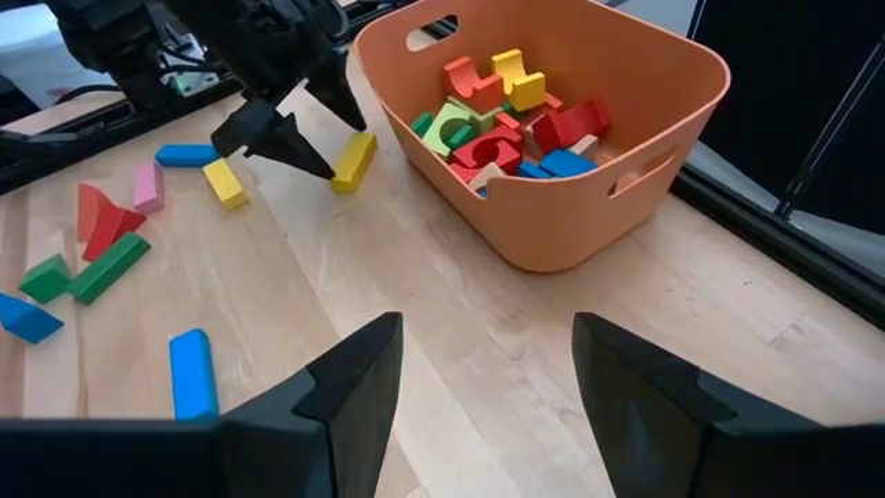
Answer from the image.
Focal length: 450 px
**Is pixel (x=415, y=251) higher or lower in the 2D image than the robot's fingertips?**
higher

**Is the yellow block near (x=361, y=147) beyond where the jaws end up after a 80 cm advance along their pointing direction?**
no

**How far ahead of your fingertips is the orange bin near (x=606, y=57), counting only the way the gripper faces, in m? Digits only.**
0.32

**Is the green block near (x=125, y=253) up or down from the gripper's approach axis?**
down

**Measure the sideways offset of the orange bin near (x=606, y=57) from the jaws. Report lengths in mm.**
right: 126

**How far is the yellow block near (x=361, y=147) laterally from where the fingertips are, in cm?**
left: 10

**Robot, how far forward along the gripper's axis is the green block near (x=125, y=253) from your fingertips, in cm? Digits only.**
29

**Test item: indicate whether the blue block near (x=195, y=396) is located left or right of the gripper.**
left

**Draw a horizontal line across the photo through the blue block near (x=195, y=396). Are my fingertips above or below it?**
above

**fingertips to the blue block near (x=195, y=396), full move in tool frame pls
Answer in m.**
left: 0.19, down: 0.15, forward: 0.16

